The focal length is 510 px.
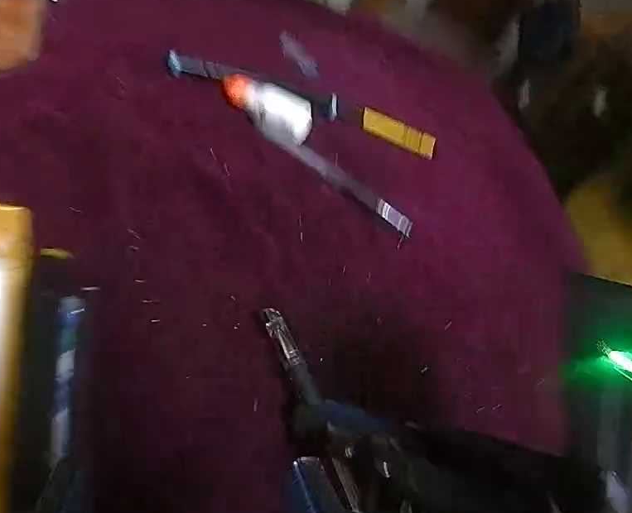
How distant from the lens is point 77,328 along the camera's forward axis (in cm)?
20.7

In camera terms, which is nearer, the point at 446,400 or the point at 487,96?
the point at 446,400

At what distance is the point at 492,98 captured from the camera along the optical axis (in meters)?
0.788

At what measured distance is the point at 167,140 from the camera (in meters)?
0.328

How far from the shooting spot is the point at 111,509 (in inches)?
6.72

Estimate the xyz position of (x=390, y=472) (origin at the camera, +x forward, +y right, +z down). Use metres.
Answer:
(0.166, 0.029, 0.073)

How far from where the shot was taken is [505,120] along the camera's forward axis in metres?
0.747

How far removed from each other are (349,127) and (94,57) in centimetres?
22.7

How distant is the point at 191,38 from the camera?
442 millimetres

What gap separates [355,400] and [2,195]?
0.729 feet

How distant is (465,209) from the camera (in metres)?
0.472

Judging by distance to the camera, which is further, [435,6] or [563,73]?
[435,6]

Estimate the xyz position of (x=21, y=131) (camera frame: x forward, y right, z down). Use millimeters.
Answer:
(274, -175, -84)

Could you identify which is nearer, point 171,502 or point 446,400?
point 171,502

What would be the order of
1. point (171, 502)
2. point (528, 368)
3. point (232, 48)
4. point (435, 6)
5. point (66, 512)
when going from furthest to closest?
point (435, 6) > point (232, 48) > point (528, 368) > point (171, 502) > point (66, 512)

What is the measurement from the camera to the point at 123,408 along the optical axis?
201mm

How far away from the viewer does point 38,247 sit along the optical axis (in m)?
0.229

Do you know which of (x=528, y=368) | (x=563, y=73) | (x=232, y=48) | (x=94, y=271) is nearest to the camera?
(x=94, y=271)

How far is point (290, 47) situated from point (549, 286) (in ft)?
1.161

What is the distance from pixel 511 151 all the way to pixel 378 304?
1.473 feet

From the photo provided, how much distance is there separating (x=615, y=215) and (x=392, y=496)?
2405 millimetres

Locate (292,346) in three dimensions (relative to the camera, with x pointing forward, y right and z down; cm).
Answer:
(26.4, -1.2, 4.7)

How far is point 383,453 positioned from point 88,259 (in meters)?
0.169
